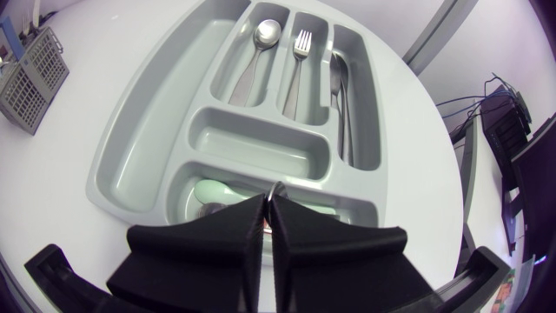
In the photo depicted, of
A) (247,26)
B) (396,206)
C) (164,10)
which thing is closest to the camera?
(396,206)

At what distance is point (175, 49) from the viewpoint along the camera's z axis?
0.730ft

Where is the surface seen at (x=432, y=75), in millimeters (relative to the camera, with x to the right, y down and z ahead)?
(709, -312, 605)

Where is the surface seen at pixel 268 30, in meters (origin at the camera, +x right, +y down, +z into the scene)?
(-0.002, -0.187, 0.281)

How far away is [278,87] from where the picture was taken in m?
0.223

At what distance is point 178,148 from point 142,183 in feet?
0.219

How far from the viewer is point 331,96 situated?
255mm

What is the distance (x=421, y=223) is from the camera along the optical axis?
20.6cm

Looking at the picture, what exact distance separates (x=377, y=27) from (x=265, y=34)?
0.531 meters

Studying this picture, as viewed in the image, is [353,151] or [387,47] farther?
[387,47]

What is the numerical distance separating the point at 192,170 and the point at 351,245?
14.9 cm

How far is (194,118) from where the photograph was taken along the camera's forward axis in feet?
0.535

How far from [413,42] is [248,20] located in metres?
0.685

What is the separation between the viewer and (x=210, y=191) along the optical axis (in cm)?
17.1

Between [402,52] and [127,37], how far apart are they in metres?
0.879

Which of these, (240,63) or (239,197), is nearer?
(239,197)

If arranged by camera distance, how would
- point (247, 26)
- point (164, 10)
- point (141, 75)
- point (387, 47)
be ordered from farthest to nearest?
point (387, 47)
point (164, 10)
point (247, 26)
point (141, 75)

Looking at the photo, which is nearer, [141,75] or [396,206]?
[141,75]

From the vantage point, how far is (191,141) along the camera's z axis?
0.537ft

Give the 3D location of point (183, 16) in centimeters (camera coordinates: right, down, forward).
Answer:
(-12.2, -18.3, 21.6)

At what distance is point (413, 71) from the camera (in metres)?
0.404

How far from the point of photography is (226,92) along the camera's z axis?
230 millimetres

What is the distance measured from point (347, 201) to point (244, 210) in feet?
0.423
